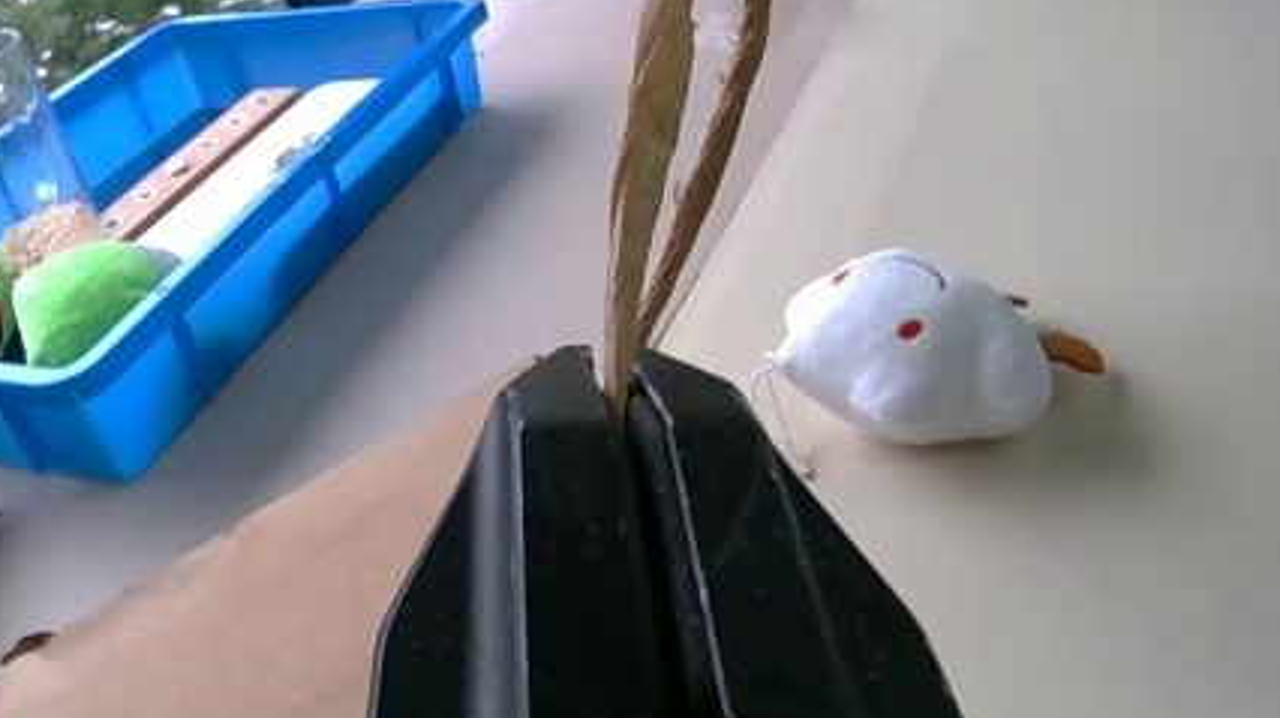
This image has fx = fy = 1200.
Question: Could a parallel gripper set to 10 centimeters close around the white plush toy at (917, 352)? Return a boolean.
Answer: true

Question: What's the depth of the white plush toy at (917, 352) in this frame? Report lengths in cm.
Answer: 34.0 centimeters

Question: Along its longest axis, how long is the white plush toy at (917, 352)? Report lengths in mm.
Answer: 78 millimeters

